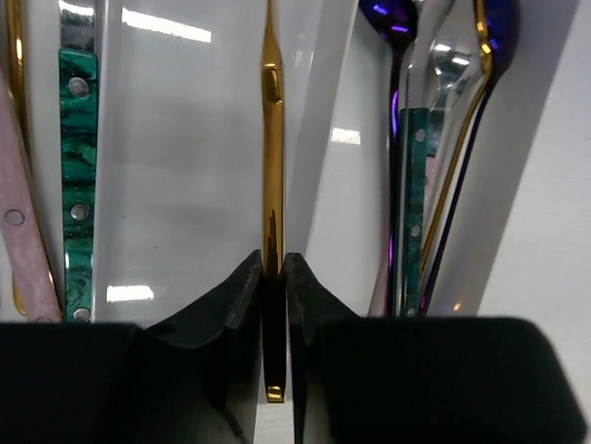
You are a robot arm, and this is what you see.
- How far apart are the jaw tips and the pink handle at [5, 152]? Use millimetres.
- 103 millimeters
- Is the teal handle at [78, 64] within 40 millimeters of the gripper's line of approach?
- Nope
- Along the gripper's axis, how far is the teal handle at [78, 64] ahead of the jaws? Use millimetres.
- 38 millimeters
